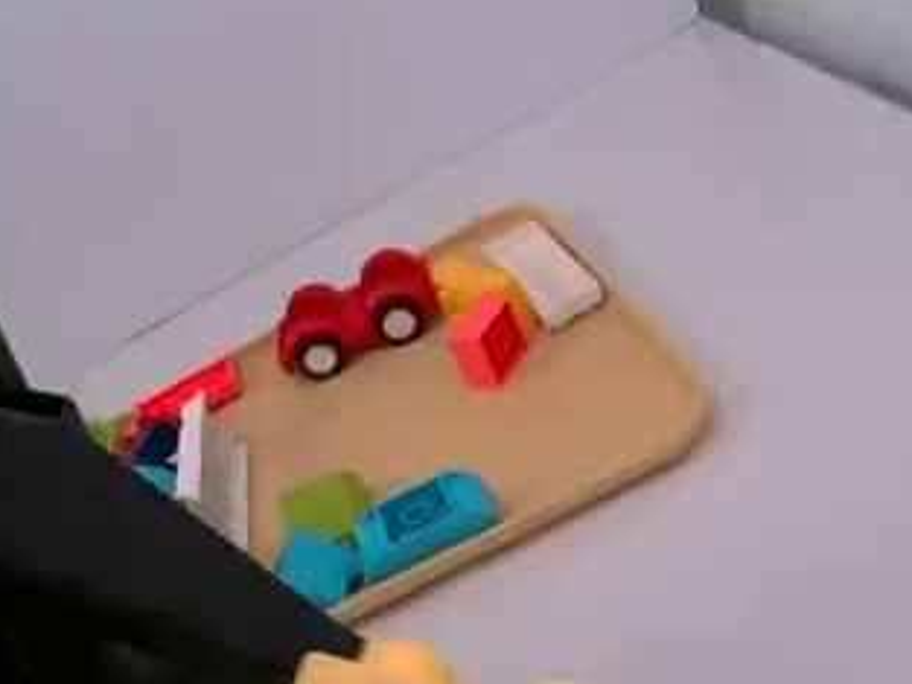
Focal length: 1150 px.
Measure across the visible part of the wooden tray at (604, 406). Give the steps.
Actual size ≈ 21.2 cm
Edge pixels: (251, 505), (635, 310)
Size in pixels = √((635 - 251)² + (505 - 310)²) = 431 px
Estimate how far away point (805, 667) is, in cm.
36.8
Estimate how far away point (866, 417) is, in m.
0.436
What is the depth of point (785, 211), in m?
0.562
